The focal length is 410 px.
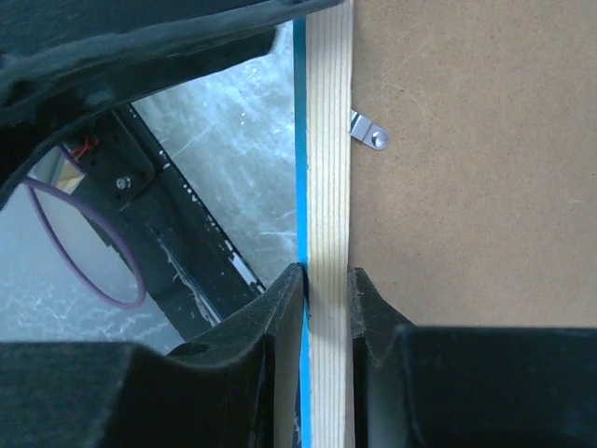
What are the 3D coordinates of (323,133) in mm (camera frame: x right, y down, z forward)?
(9, -31, 138)

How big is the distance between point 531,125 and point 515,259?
0.057 meters

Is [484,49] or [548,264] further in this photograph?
[548,264]

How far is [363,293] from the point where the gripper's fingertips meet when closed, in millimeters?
42

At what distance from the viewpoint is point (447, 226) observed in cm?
15.9

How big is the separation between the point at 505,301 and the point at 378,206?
78 mm

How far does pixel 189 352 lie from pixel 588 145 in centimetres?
16.6

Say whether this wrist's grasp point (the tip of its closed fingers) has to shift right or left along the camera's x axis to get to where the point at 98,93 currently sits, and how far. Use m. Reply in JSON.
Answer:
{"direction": "left", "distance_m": 0.075}

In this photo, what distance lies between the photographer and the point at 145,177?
0.397 meters

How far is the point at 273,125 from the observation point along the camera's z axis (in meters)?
0.342

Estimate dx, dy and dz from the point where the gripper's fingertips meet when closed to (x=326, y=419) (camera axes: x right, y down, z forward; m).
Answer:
(0.000, 0.057, 0.006)

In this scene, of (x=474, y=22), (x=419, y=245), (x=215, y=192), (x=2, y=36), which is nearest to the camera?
(x=2, y=36)

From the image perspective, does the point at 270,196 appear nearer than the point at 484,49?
No

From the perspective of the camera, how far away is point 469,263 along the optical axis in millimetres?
166

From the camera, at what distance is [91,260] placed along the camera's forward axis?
45.9 cm

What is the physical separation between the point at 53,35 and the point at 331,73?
80 mm

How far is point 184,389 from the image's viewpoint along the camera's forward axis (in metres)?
0.048

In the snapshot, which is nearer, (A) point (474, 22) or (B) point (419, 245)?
(A) point (474, 22)

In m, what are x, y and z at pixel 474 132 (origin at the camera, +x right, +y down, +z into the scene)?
(0.066, -0.034, 0.145)

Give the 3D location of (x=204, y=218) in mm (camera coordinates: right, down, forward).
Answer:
(-87, -5, 393)

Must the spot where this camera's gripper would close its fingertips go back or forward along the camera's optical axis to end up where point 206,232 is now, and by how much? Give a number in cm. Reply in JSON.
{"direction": "forward", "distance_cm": 24.8}

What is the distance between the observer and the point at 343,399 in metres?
0.153

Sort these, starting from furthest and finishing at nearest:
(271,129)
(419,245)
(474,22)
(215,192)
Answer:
(215,192), (271,129), (419,245), (474,22)

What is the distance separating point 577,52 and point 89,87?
0.563 ft

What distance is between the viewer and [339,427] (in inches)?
6.12

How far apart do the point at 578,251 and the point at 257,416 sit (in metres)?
0.163

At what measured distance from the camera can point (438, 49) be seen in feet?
0.443
